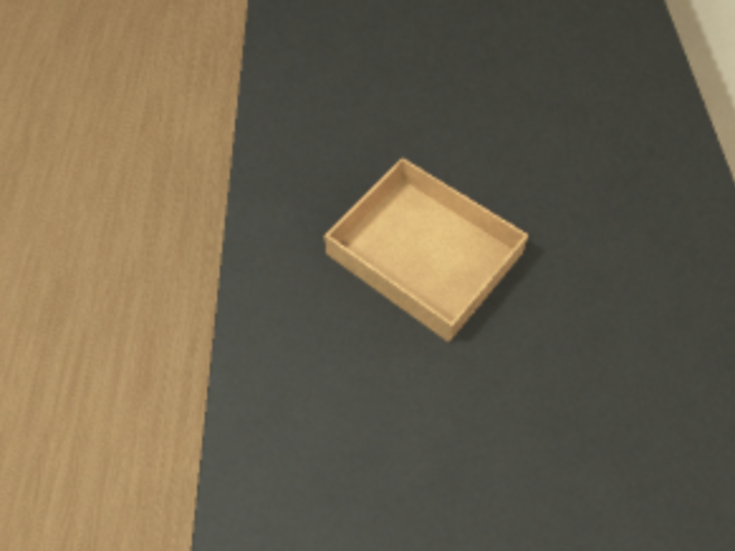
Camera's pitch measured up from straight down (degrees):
29
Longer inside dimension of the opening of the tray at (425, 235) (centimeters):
15.1
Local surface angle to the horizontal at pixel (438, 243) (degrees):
0
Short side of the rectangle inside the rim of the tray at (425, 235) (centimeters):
12.2
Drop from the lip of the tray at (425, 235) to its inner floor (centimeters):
3.4
